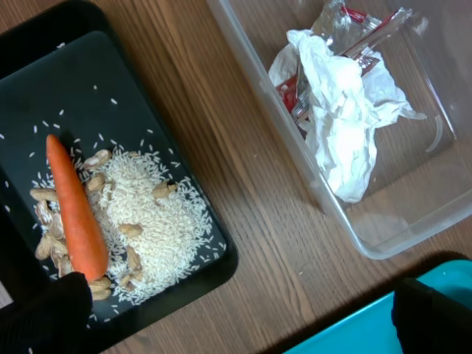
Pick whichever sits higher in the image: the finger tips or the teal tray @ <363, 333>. The finger tips.
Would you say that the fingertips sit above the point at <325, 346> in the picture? Yes.
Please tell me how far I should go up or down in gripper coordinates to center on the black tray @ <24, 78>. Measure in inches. Up by 1.1 in.
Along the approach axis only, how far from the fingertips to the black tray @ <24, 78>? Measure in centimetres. Approximately 23.2 cm.
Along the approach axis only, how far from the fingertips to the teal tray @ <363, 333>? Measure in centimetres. Approximately 15.5 cm.
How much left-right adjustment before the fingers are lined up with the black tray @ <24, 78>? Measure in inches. Left by 7.9 in.
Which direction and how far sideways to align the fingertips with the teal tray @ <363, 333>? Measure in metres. Right by 0.127 m.
